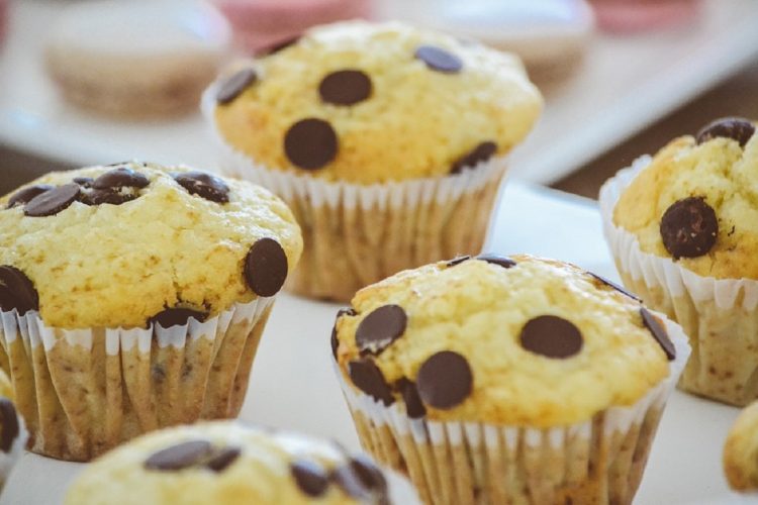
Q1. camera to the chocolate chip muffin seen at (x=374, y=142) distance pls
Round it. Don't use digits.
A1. Thirty-eight centimetres

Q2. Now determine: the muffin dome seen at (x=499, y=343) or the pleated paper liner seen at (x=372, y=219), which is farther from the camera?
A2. The pleated paper liner

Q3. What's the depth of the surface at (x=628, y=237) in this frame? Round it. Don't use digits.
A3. Thirty-five centimetres

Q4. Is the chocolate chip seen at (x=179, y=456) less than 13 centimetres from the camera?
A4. No

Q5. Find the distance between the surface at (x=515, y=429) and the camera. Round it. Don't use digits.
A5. Twenty-nine centimetres

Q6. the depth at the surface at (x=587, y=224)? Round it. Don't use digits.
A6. Forty-one centimetres

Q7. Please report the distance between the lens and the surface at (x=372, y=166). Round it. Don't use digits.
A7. Thirty-eight centimetres

